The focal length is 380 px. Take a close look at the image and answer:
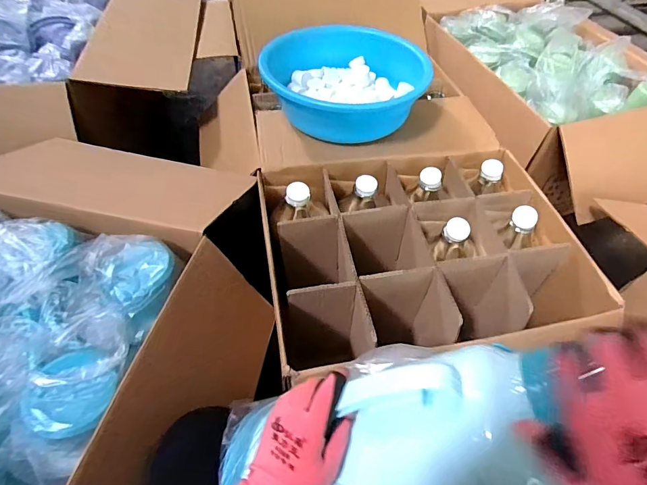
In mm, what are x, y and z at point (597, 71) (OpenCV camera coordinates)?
(799, -501, 992)

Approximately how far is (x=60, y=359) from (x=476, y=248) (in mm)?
715

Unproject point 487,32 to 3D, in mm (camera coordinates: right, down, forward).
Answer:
(522, -670, 1114)

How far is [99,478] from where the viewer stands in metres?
0.467

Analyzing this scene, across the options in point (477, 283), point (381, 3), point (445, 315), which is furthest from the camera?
point (381, 3)

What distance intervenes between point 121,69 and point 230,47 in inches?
12.77

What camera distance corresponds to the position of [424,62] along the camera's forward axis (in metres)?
0.852

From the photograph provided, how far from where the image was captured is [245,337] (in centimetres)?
69.7

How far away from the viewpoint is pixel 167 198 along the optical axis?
1.063m

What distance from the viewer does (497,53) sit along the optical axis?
1012 mm

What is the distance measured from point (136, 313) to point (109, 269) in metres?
0.074

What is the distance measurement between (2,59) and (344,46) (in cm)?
81.8

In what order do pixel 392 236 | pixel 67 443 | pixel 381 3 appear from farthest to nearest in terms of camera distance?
1. pixel 381 3
2. pixel 392 236
3. pixel 67 443

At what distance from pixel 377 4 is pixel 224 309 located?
1.076 meters

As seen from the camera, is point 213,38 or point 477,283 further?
point 213,38

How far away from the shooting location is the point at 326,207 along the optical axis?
84.7 cm

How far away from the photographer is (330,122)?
838 millimetres

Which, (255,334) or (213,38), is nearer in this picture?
(255,334)

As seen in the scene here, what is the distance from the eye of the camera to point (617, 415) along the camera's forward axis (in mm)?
170

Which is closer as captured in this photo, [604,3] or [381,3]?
[381,3]

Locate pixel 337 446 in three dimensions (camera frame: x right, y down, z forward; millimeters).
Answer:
(14, 178, 342)

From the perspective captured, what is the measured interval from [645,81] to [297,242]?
105.6 centimetres

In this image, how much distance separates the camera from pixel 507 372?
301 millimetres
